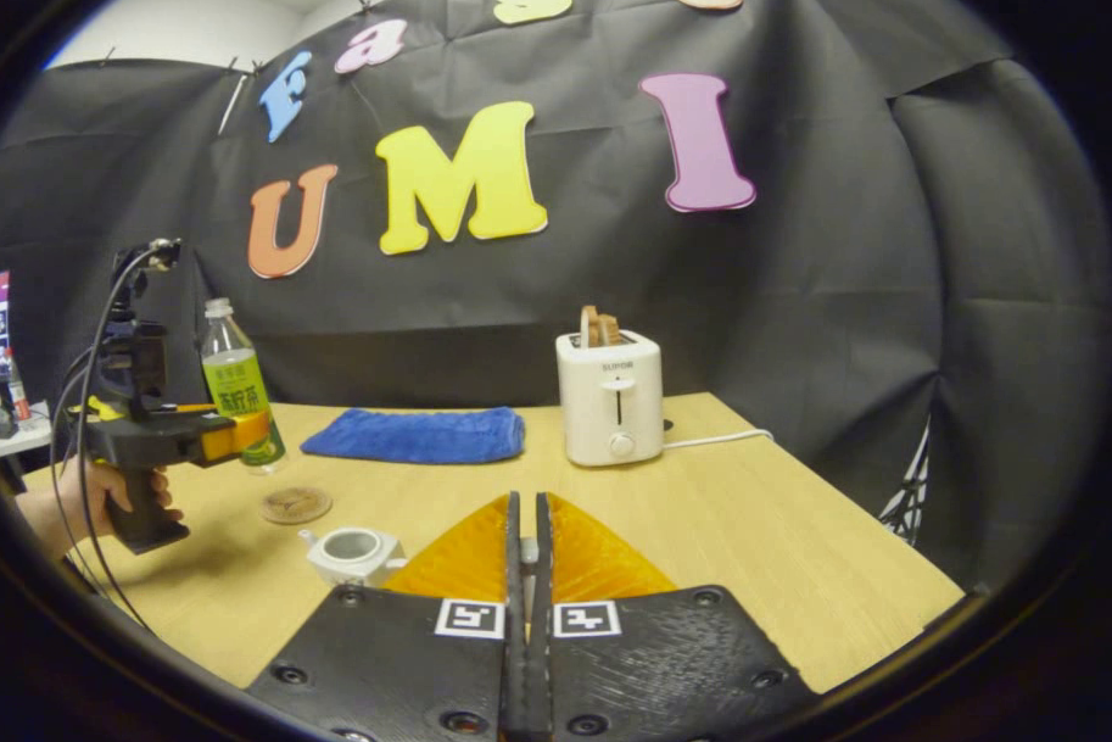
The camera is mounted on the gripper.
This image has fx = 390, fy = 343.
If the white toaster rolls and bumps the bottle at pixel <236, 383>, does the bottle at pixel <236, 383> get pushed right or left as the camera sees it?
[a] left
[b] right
[a] left
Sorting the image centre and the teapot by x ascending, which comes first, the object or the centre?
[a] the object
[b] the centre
[a] the object
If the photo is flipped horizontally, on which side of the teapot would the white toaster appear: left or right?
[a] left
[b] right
[a] left
